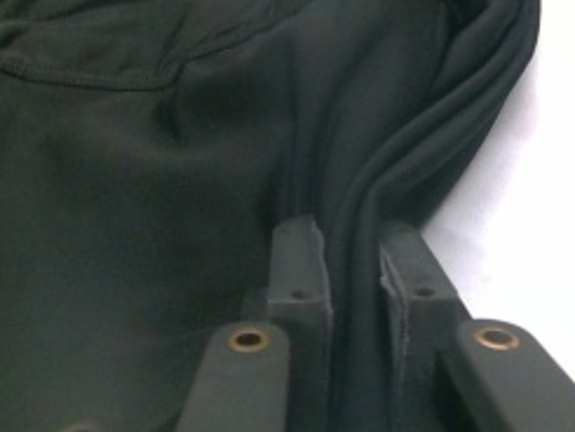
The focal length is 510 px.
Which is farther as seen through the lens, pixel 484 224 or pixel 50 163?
pixel 50 163

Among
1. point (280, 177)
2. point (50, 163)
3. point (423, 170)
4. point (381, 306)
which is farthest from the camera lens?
point (50, 163)

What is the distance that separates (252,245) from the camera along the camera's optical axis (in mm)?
137

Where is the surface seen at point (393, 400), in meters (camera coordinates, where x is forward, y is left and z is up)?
(0.082, -0.017, -0.030)

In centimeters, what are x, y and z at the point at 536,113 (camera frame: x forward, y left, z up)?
(15.0, -7.4, 3.0)

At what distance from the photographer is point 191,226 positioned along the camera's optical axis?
0.473 feet

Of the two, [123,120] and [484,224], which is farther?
[123,120]

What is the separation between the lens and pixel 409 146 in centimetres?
11.6

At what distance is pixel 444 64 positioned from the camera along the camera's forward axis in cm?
13.4

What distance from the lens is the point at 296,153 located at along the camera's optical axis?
131 millimetres

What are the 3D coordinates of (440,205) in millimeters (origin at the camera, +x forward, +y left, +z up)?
(135, -41, 3)

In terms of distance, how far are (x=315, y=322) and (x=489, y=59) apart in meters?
0.093

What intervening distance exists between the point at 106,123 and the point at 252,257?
0.079m

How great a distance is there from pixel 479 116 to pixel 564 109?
0.043 metres

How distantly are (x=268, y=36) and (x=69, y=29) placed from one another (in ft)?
0.298

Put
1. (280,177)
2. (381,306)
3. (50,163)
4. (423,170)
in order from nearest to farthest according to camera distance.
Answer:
1. (381,306)
2. (423,170)
3. (280,177)
4. (50,163)

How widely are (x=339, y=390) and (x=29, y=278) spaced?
0.358ft

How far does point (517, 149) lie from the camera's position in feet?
0.468

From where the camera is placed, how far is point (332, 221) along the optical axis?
10.6 centimetres

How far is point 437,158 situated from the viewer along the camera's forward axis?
0.382 ft

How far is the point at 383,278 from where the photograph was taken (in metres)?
0.089

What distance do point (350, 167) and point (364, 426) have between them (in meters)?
0.055
